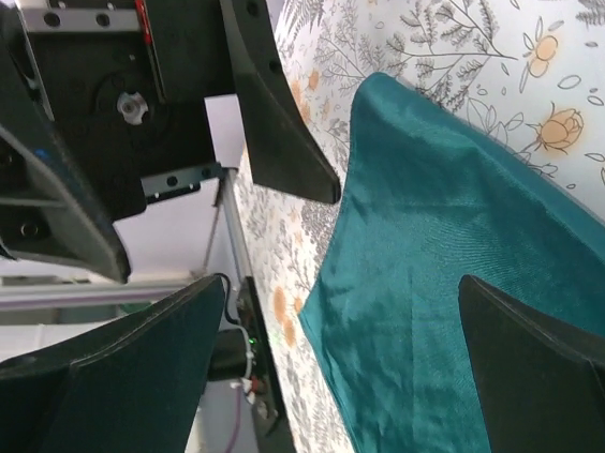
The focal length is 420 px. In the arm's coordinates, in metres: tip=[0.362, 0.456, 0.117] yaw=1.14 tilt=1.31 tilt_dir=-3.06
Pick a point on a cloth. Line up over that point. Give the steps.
Cloth: at (442, 207)
Spot straight below the gripper: (512, 284)
Gap right in the picture ≈ -0.045 m
Gap up in the picture ≈ 0.043 m
Picture right, in the arm's axes = (cos(yaw), sin(yaw)) = (cos(1.14), sin(1.14)) = (0.418, 0.909)
Picture up, in the arm's axes = (-sin(yaw), cos(yaw)) = (-0.909, 0.418)
Move = gap right × picture right + gap up × picture up = -0.045 × (0.418, 0.909) + 0.043 × (-0.909, 0.418) = (-0.058, -0.023) m
New position = tip + move = (0.362, 0.456) + (-0.058, -0.023) = (0.304, 0.433) m
Length of the move = √((-0.058)² + (-0.023)²) = 0.062 m
Lined up before moving (within 0.02 m)? 0.062 ≥ 0.02, so no
